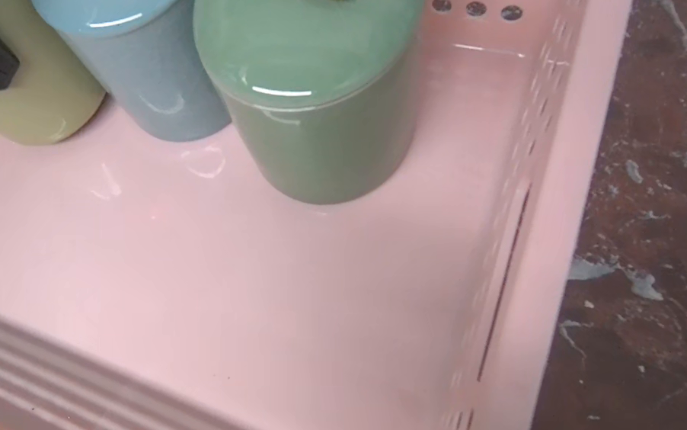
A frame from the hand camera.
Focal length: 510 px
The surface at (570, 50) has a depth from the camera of 17.8 cm.
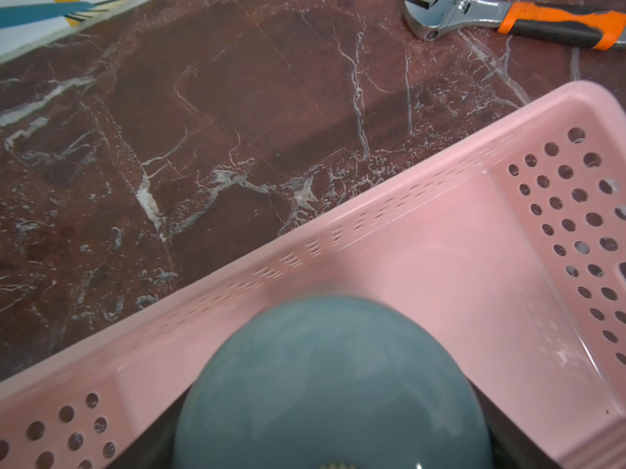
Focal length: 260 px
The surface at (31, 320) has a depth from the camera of 20.6 cm.
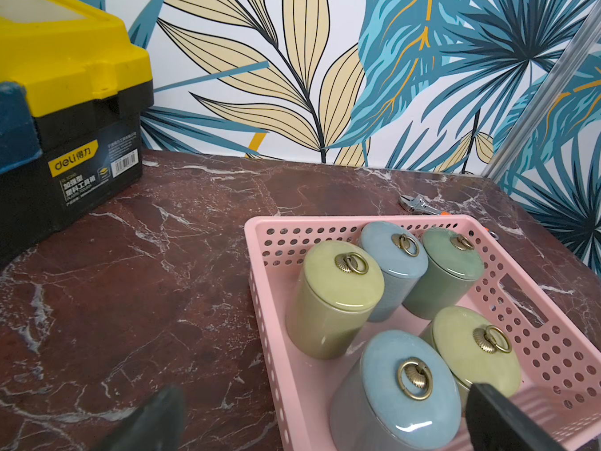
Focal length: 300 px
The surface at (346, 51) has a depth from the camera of 51.4 cm.
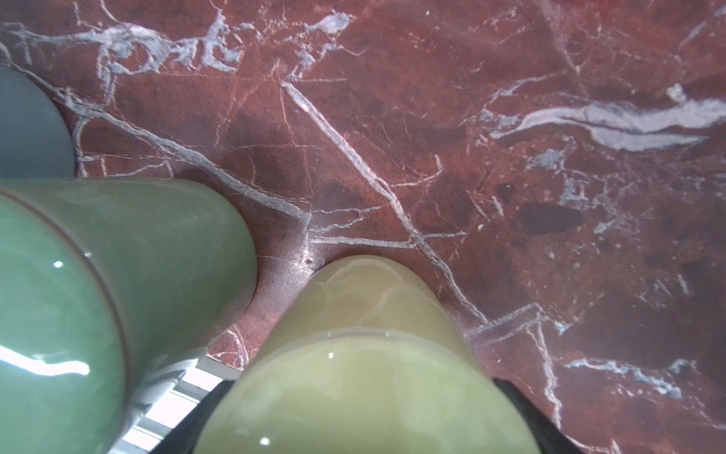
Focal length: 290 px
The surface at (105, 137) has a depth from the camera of 14.7 cm.
